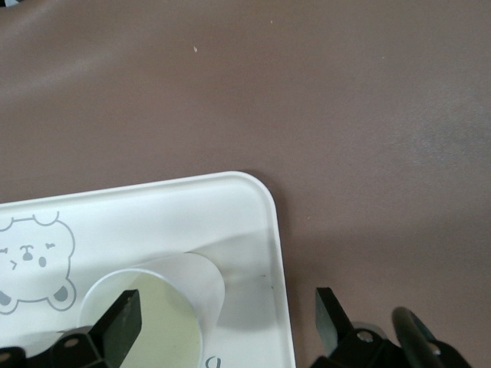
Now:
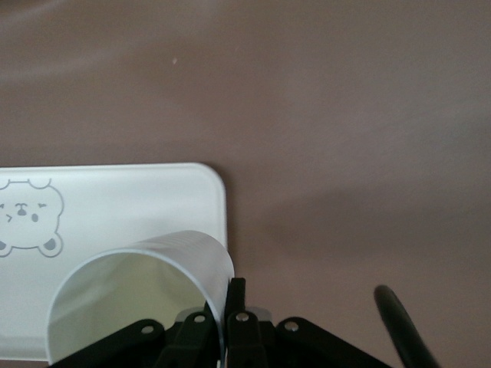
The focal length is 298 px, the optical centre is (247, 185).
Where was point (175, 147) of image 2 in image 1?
[205, 155]
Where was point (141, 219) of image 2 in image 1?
[170, 252]
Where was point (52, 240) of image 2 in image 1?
[63, 288]
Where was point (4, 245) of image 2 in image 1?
[8, 299]
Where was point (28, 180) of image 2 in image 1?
[33, 216]
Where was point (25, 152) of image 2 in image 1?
[29, 183]
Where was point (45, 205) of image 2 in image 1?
[54, 244]
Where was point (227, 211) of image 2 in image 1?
[280, 230]
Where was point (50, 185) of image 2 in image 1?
[58, 219]
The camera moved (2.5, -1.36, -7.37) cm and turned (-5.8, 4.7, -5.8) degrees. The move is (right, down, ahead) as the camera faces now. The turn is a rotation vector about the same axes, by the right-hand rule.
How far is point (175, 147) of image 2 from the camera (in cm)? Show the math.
Same point in image 1: (205, 155)
Lens distortion: small
Corrected for the turn = (205, 155) rotated by (5.8, -4.7, 5.8) degrees = (184, 118)
Parallax in y = 118 − 147 = -29 px
Pixels from centre = 118 − 185 = -67 px
Depth = (focal length × move down − pixels from centre × move ahead) / parallax = (298 × (-1.36) − (-67) × (-7.37)) / (-29) = (-405.28 − 493.79) / (-29) = -899.07 / (-29) = 31.0 cm
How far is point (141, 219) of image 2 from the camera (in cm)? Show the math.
Same point in image 1: (170, 252)
Lens distortion: small
Corrected for the turn = (170, 252) rotated by (5.8, -4.7, 5.8) degrees = (140, 213)
Parallax in y = 213 − 219 = -6 px, too small to triangulate
Depth by eye ≈ 31.7 cm
